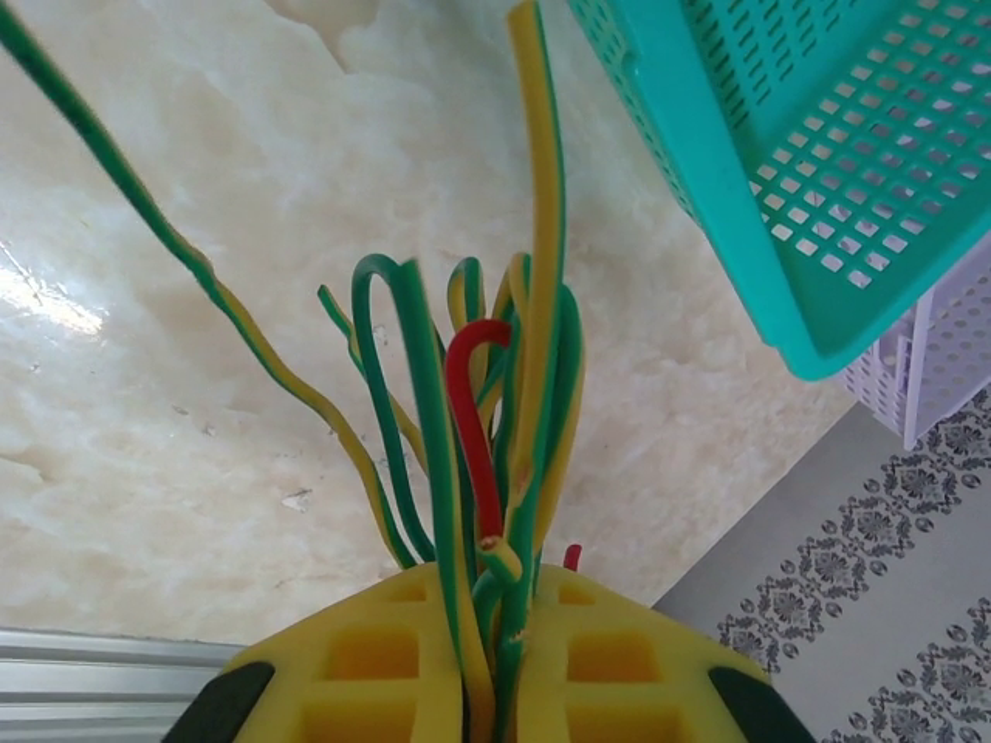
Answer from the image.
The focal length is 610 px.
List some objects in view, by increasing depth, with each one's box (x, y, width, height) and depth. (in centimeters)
- teal plastic basket: [570, 0, 421, 379]; 28.6 cm
- lavender plastic basket: [841, 232, 150, 217]; 49.5 cm

